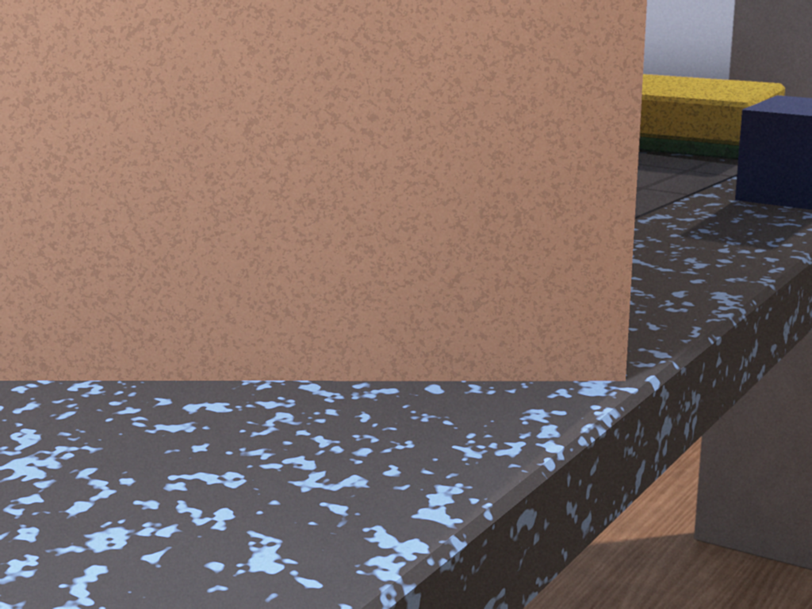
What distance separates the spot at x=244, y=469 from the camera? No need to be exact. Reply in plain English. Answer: Along the camera's viewing axis, the spot at x=244, y=469 is 268 millimetres out.
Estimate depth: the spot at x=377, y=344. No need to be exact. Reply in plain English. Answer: From the viewpoint of this photo, the spot at x=377, y=344 is 314 millimetres away.
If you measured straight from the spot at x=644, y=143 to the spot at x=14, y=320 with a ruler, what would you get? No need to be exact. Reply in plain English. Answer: The spot at x=14, y=320 lies at a distance from the spot at x=644, y=143 of about 350 millimetres.
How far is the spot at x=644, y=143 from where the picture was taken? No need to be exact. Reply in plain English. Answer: Seen from the camera, the spot at x=644, y=143 lies at a depth of 590 millimetres.
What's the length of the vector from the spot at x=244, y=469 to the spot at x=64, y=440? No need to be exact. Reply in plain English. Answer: The direct distance between the spot at x=244, y=469 and the spot at x=64, y=440 works out to 42 millimetres.
